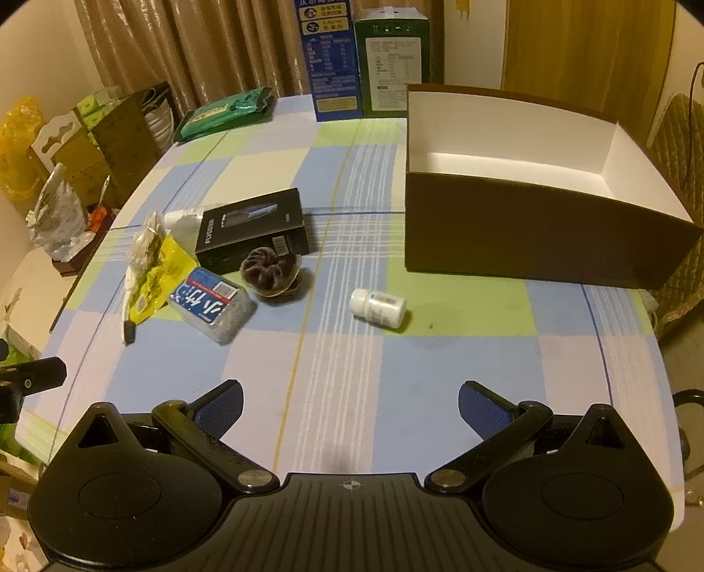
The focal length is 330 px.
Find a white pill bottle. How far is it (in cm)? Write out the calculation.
Location: (377, 306)
Endpoints: (349, 301), (404, 315)
Span in the image = √((404 - 349)² + (315 - 301)²) = 57 px
Real span ≈ 5.3 cm
Depth = focal length × real span / span in the image = 330 × 5.3 / 57 = 30.7 cm
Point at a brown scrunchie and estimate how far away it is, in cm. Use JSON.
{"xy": [270, 269], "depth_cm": 31.2}
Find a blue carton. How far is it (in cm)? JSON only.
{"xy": [328, 57], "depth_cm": 44.1}
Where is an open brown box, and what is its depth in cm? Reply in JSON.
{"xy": [527, 194], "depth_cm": 23.2}
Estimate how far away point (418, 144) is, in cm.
44.8
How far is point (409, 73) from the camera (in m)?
0.445
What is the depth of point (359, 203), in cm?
40.6
